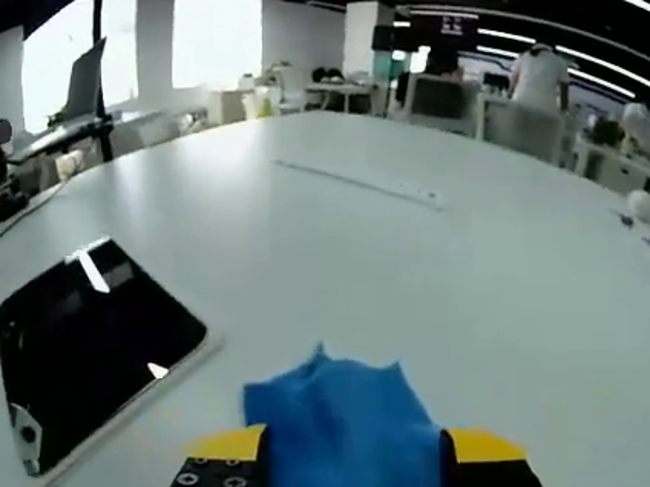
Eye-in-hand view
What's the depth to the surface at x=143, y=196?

Around 0.418 m.

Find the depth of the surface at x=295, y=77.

Around 3.539 m.

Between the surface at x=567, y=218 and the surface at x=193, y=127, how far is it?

Around 4.987 m.

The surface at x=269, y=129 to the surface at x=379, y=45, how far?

Around 3.548 m.

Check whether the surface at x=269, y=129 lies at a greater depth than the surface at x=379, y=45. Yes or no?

No.

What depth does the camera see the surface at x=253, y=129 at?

Around 0.824 m.

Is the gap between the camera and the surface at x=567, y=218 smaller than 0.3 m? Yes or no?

No.

